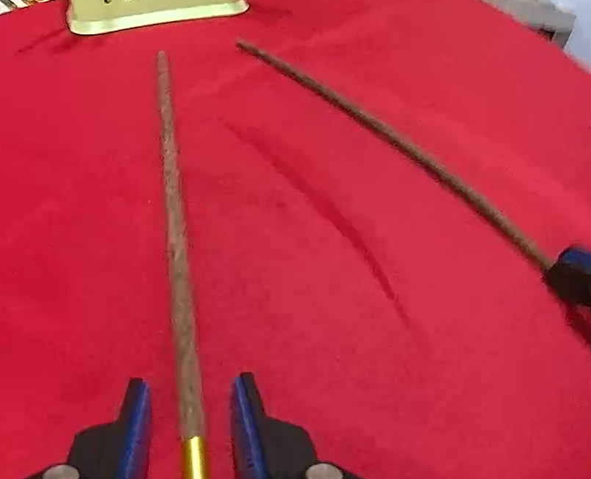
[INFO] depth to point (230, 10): 32.3 centimetres
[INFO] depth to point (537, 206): 22.0 centimetres
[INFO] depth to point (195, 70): 25.4 centimetres
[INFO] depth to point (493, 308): 16.8 centimetres
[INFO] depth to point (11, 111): 21.0 centimetres
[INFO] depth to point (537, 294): 17.7 centimetres
